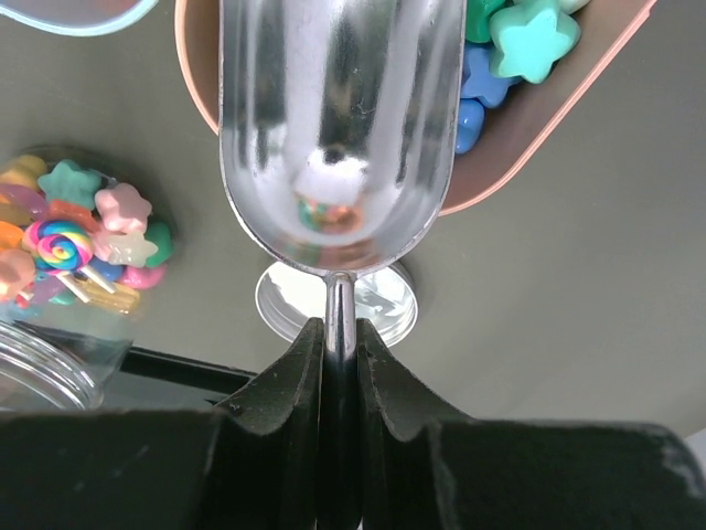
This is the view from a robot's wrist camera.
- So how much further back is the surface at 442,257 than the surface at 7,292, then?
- 5 centimetres
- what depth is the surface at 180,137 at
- 18 centimetres
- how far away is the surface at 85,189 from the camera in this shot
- 18 centimetres
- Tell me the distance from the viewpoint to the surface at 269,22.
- 10 centimetres
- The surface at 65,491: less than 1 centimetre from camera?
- no
